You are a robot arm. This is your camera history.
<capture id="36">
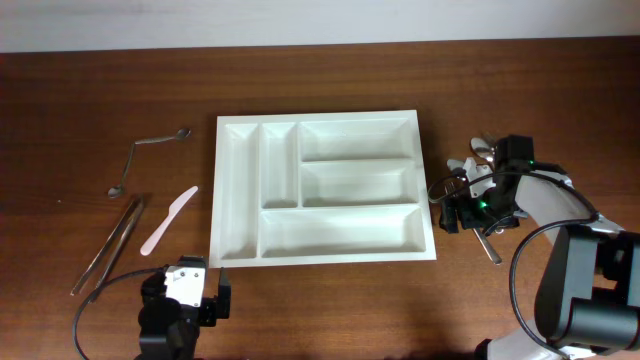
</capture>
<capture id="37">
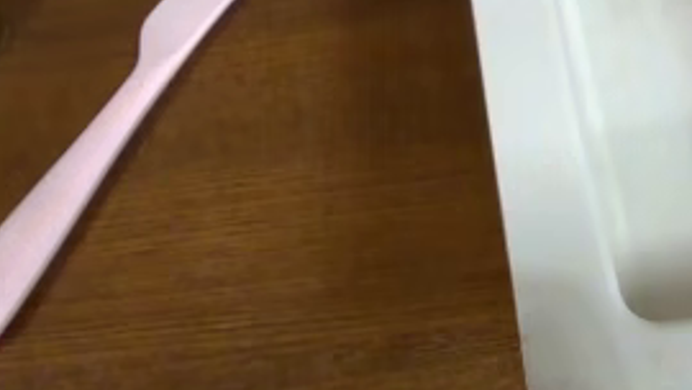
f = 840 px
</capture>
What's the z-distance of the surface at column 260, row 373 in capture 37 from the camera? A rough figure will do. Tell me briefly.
The surface at column 260, row 373 in capture 37 sits about 205 millimeters away.
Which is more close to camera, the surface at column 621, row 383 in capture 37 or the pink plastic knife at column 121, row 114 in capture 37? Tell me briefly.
Going with the surface at column 621, row 383 in capture 37.
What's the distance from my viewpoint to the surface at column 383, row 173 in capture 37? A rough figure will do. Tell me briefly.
223 millimeters from the camera.
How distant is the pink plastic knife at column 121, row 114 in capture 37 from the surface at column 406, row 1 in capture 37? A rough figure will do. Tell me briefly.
roughly 90 millimeters
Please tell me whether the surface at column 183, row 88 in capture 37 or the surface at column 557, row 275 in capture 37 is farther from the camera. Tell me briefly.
The surface at column 183, row 88 in capture 37 is the more distant one.
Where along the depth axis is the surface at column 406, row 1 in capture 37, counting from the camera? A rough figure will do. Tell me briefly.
It's 248 millimeters away.
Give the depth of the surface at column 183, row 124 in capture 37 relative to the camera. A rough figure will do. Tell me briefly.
It's 245 millimeters away.
